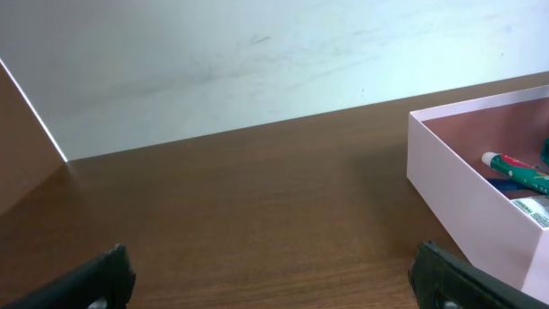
How far into the scene is the surface at (x=80, y=155), counting from the camera (mm)? Tell me briefly. That's 692 mm.
Figure out whether the surface at (x=174, y=202) or the surface at (x=451, y=157) is nearer the camera. Tell me briefly. Looks like the surface at (x=451, y=157).
What distance is there between the surface at (x=484, y=90) and the surface at (x=158, y=36) (mm)? Tell me briefly. Roughly 634 mm.
The surface at (x=458, y=35) from the surface at (x=80, y=155), distance (mm)? Tell me briefly. 855 mm or so.
Depth of the surface at (x=418, y=81) from the viewer (mm)? Tell me briefly. Maybe 586 mm.
How far back from the lens is the surface at (x=158, y=36) (mm)? Tell me briefly. 555 mm or so.
